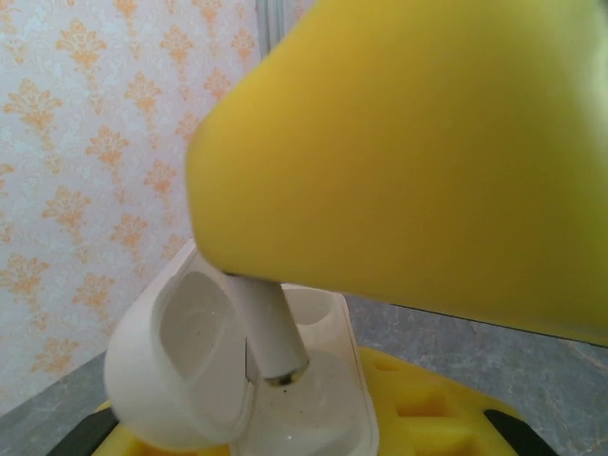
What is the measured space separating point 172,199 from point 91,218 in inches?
5.15

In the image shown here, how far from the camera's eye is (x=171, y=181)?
595mm

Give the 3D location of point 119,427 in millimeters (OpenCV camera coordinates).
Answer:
(-29, 32, 60)

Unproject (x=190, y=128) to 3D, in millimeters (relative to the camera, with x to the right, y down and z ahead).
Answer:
(-177, -163, 605)

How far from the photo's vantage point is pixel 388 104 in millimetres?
29

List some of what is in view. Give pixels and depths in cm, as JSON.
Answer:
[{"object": "open white charging case", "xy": [313, 399], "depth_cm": 6.2}]

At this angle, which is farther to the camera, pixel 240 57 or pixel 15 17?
pixel 240 57

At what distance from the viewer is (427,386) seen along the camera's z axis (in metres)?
0.068

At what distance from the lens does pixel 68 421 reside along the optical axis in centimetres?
43.9

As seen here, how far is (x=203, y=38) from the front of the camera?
593 mm

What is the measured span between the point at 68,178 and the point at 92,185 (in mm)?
31

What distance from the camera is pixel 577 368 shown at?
472mm

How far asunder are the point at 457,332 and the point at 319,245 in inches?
22.78

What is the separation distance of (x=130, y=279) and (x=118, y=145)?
0.654ft

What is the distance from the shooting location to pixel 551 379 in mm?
458

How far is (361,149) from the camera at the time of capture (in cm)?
3.1

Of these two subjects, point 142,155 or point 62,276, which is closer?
point 62,276

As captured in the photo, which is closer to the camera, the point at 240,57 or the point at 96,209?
the point at 96,209
